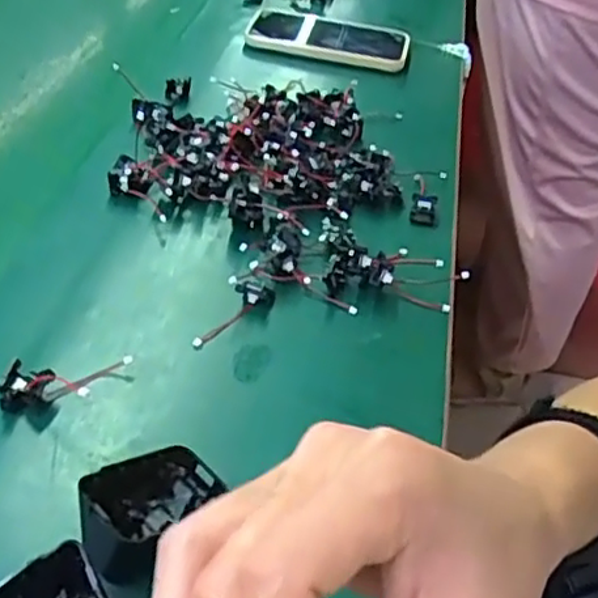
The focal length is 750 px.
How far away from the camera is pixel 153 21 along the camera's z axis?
0.92m

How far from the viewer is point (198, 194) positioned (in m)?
0.58

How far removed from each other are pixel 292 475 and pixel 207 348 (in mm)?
277

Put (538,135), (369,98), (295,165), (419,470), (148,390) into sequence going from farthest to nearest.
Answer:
1. (538,135)
2. (369,98)
3. (295,165)
4. (148,390)
5. (419,470)

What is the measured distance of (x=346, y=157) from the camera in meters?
0.61

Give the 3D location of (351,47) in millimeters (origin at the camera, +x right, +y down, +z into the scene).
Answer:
(56, -271, 802)

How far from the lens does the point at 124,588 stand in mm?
360

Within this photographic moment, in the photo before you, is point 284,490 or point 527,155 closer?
point 284,490

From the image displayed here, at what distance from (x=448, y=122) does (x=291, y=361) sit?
1.456 ft

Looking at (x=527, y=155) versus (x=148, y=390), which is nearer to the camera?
(x=148, y=390)

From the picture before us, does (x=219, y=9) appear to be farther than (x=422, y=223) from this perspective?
Yes

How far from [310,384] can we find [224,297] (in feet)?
0.30

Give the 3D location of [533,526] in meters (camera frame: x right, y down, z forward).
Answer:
(0.070, 0.068, 0.222)

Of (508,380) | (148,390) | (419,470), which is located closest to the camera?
(419,470)

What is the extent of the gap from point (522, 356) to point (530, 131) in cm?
41.7

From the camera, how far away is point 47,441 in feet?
1.37

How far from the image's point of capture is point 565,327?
1262 mm

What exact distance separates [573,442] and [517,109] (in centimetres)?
83.9

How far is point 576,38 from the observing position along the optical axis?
974 mm

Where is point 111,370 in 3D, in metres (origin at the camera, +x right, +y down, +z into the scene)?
(-0.111, 0.042, 0.450)

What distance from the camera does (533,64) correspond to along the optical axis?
3.313ft

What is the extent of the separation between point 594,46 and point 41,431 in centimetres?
87.4

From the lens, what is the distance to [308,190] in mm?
581
